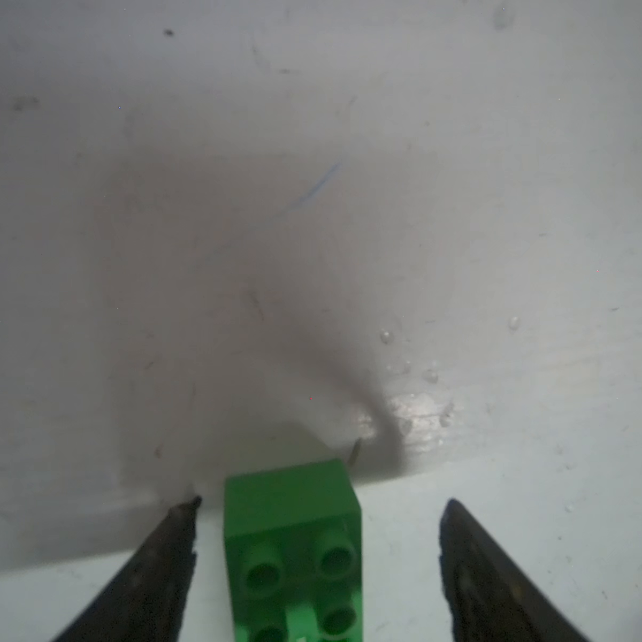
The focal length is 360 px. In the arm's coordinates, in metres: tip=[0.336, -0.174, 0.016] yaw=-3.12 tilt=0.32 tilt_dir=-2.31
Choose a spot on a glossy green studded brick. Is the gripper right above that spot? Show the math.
Glossy green studded brick: pixel (292, 533)
Going straight down, the gripper lands at: (314, 517)
Gap right in the image ≈ -0.008 m
Gap up in the image ≈ 0.011 m, after correcting for the viewing angle (in raw pixels, the point is below the landing spot)
Image right, in the arm's axes = (cos(yaw), sin(yaw)) = (cos(-3.12), sin(-3.12)) = (-1.000, -0.022)
Image up, in the arm's axes = (-sin(yaw), cos(yaw)) = (0.022, -1.000)
Move = gap right · image right + gap up · image up = -0.008 · (-1.000, -0.022) + 0.011 · (0.022, -1.000) = (0.008, -0.011) m
Goal = tip + move = (0.336, -0.174) + (0.008, -0.011) = (0.344, -0.185) m
Length of the move = √(0.008² + (-0.011)²) = 0.014 m
Lined up (within 0.02 m)? 0.014 < 0.02, so yes
